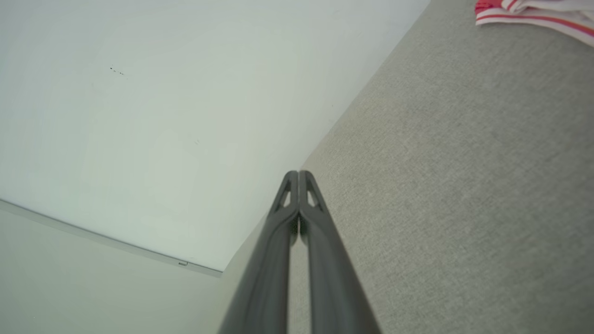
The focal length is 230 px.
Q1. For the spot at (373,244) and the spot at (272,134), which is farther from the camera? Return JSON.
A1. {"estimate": "spot at (272,134)"}

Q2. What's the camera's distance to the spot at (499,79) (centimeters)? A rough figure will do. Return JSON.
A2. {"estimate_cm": 18}

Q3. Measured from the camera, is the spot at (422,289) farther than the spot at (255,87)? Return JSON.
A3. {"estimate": false}

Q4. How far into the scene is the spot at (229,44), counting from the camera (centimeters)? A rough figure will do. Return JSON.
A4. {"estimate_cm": 55}

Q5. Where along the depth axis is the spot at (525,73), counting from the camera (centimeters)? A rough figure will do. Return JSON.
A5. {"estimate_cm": 16}

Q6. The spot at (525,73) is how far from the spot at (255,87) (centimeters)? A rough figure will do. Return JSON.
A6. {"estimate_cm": 54}

